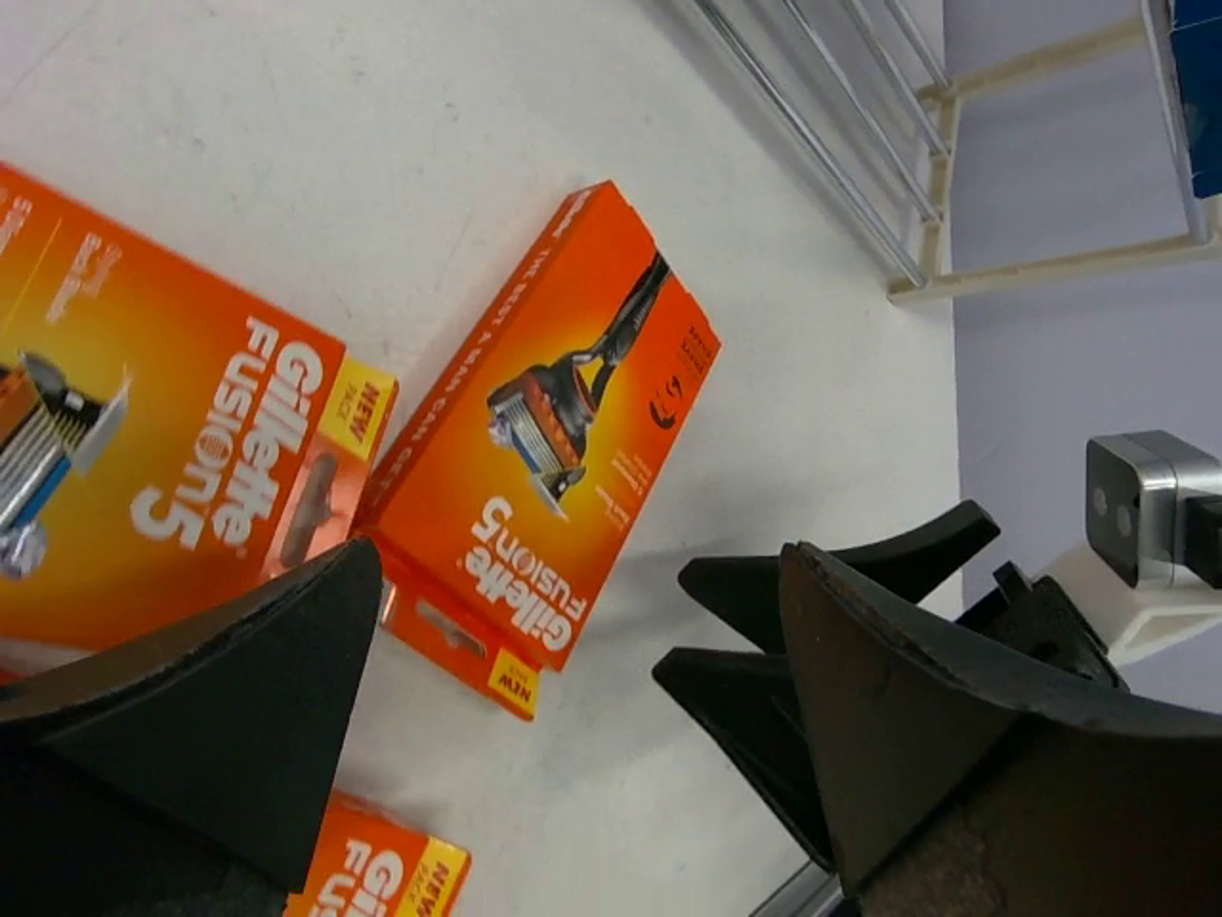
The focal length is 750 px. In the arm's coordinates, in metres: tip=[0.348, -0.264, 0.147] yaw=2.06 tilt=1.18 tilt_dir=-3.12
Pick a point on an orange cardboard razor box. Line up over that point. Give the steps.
Orange cardboard razor box: pixel (506, 495)
Where the gripper would land: (296, 541)
Error right in the picture ≈ 0.064 m
Error up in the picture ≈ 0.017 m
Picture right, in the arm's axes = (cos(yaw), sin(yaw)) = (cos(2.06), sin(2.06)) = (-0.470, 0.883)
Picture up, in the arm's axes = (-sin(yaw), cos(yaw)) = (-0.883, -0.470)
Move = error right × picture right + error up × picture up = 0.064 × (-0.470, 0.883) + 0.017 × (-0.883, -0.470) = (-0.045, 0.049) m
Goal = tip + move = (0.348, -0.264) + (-0.045, 0.049) = (0.303, -0.215) m
Distance to move = √((-0.045)² + 0.049²) = 0.067 m
Already lined up (within 0.02 m)? 0.067 ≥ 0.02, so no
